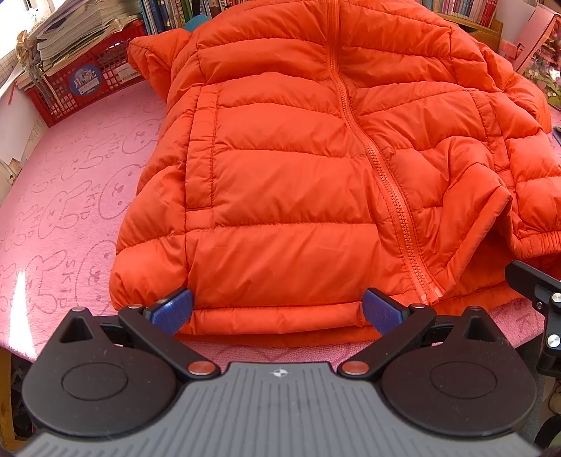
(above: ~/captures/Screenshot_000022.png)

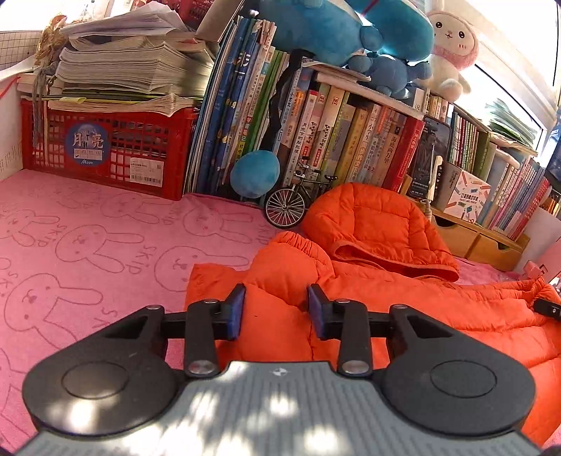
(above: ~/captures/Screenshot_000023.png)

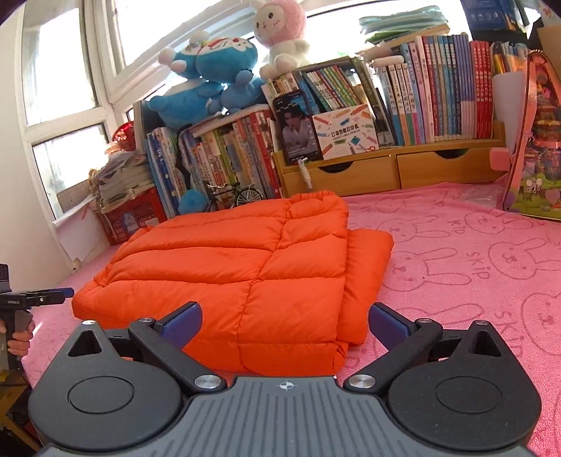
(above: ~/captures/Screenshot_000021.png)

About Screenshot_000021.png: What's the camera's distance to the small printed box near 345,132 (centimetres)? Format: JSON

{"result_cm": 46.6}

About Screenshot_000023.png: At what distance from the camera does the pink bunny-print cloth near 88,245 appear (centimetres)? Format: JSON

{"result_cm": 23.4}

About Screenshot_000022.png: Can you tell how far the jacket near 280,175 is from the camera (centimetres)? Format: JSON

{"result_cm": 16.3}

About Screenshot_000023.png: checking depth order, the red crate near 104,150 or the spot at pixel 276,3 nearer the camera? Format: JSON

{"result": "spot at pixel 276,3"}

